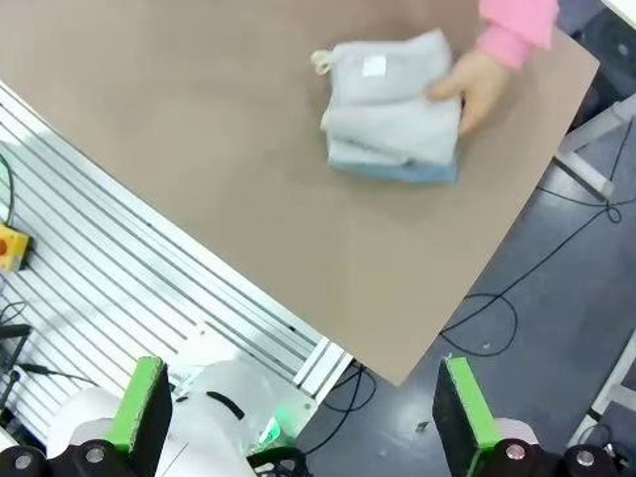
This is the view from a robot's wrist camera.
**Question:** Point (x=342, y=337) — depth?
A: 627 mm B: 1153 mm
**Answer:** A

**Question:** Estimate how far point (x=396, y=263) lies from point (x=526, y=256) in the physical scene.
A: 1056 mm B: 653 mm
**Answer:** A

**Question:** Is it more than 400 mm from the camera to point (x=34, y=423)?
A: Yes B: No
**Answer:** A

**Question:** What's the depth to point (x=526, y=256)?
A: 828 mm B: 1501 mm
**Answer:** B

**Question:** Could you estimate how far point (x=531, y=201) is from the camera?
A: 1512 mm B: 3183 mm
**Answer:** A

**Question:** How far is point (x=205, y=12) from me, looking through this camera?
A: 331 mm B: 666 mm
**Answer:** B

